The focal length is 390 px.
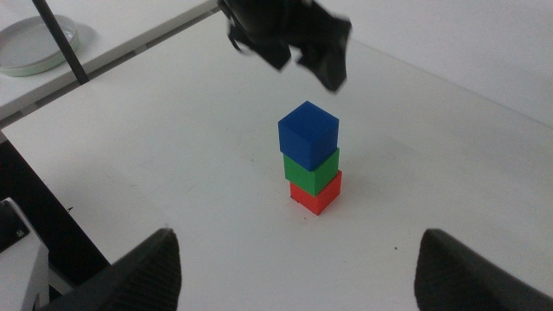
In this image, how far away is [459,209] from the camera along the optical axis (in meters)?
0.530

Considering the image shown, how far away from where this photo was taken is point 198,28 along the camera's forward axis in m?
0.857

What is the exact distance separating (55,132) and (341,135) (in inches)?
18.77

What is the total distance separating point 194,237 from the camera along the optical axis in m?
0.517

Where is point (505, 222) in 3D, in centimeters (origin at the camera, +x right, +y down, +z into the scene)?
(30.9, 8.5, 51.5)

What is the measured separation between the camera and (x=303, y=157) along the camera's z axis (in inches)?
17.74

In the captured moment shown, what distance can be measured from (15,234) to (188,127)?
0.285 meters

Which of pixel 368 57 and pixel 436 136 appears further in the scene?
pixel 368 57

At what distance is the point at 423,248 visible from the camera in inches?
4.48

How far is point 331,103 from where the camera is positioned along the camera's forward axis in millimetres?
684

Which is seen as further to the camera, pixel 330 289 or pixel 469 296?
pixel 330 289

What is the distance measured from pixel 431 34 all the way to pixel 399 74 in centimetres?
9.1

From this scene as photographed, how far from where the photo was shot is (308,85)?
716 millimetres

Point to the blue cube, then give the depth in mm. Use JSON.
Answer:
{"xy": [308, 130], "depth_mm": 433}

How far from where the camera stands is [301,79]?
72.8cm

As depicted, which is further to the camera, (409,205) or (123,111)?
(123,111)

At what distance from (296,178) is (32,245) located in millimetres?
346

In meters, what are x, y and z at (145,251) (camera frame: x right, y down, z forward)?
(-0.031, 0.024, 0.098)

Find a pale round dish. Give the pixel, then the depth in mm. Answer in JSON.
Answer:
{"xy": [34, 45], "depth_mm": 814}
